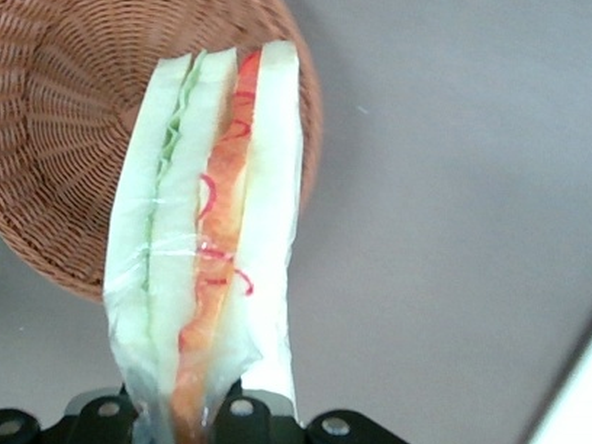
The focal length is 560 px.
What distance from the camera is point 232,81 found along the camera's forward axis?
18.1cm

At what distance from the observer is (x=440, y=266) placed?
466mm

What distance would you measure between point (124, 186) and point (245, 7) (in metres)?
0.268

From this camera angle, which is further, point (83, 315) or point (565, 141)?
point (83, 315)

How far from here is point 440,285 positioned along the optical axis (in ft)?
1.544

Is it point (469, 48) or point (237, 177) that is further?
point (469, 48)

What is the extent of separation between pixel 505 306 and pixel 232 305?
37.8 centimetres

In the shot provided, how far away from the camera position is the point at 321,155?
451 millimetres

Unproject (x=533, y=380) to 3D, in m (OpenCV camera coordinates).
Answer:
(0.189, 0.127, 0.485)

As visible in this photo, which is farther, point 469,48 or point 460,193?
point 460,193

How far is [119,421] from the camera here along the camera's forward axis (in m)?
0.112

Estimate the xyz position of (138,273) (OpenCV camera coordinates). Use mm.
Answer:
(-41, 13, 143)

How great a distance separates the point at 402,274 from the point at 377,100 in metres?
0.142

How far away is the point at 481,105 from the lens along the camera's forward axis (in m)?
0.428

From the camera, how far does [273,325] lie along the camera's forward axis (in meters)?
0.144

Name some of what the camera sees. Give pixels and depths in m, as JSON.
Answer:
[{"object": "basket", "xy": [42, 102], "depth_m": 0.448}, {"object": "sandwich", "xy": [202, 245], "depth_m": 0.146}]

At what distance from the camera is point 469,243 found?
1.503 ft

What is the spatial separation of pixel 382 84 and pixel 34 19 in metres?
0.279
